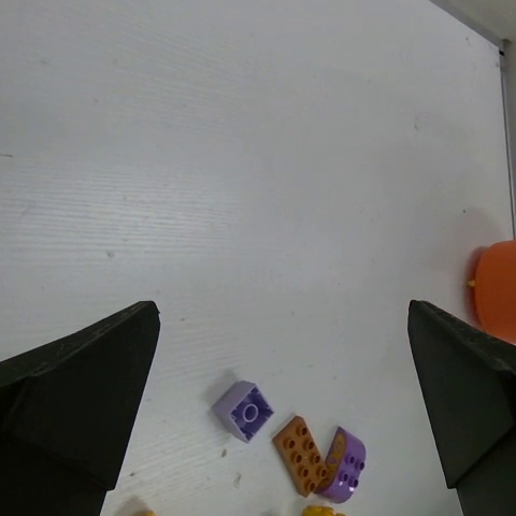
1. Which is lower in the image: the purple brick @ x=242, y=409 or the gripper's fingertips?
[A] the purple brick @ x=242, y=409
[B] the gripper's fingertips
[A]
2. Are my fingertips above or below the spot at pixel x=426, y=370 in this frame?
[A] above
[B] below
[A]
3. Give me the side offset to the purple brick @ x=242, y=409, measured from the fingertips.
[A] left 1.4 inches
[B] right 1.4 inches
[A]
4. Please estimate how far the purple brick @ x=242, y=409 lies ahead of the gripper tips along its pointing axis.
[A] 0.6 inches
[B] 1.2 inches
[B]
